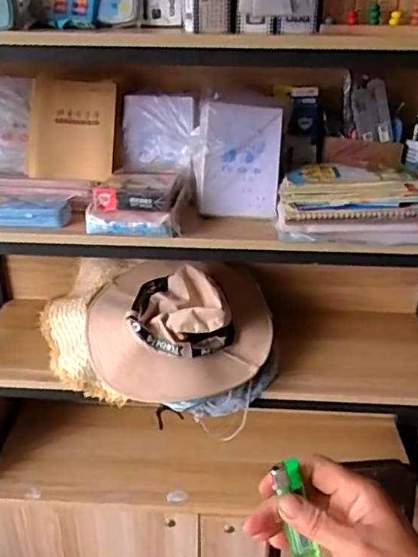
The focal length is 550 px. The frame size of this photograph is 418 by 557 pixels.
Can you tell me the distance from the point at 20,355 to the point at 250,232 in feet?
1.725

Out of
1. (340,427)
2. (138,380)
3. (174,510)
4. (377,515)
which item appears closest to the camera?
(377,515)

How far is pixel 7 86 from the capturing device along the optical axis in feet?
3.331

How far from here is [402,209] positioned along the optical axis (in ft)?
2.781

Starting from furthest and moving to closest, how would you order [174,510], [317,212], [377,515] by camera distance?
[174,510]
[317,212]
[377,515]

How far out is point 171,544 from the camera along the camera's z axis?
1.212m

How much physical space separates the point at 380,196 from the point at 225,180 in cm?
25.7

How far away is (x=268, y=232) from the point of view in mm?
900

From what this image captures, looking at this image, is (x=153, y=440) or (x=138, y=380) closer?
(x=138, y=380)

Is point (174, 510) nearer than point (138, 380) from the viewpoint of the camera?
No

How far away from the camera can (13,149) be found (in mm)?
1029

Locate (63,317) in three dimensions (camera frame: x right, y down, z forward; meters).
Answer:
(-0.288, 0.076, 1.095)

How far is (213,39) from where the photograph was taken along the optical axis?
782mm

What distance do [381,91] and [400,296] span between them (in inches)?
18.69

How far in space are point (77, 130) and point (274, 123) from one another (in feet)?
1.169

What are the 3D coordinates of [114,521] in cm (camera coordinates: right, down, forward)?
(-20.4, 52.6, 121.1)

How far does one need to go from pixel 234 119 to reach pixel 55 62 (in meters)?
0.378

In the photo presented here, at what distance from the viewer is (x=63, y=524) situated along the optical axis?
1.212 metres

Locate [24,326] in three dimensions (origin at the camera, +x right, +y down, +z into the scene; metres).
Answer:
(-0.395, 0.103, 1.184)

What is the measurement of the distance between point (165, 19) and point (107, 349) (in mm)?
567

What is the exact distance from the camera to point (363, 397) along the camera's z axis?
1033 mm

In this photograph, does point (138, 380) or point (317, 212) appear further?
point (138, 380)

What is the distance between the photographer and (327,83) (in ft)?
3.282
